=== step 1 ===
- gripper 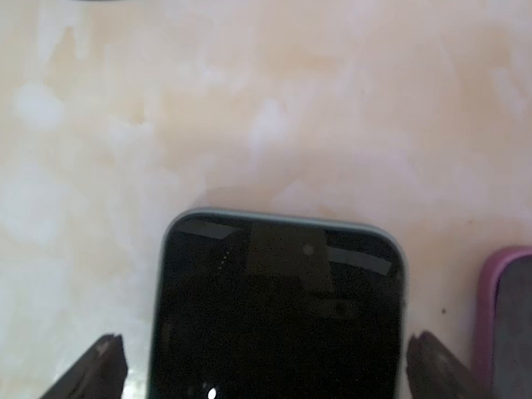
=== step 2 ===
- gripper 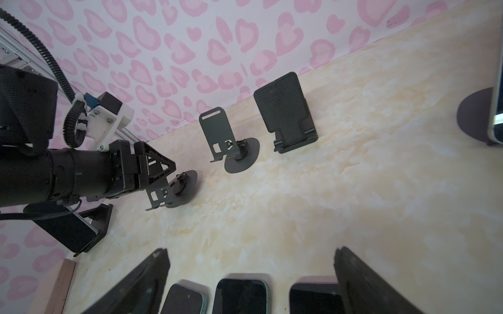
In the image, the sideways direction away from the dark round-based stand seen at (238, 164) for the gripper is right.
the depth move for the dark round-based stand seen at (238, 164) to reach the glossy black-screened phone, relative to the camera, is closer
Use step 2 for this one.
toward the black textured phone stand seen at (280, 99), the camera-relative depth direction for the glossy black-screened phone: farther
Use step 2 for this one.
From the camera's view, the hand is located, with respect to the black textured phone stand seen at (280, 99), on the left.
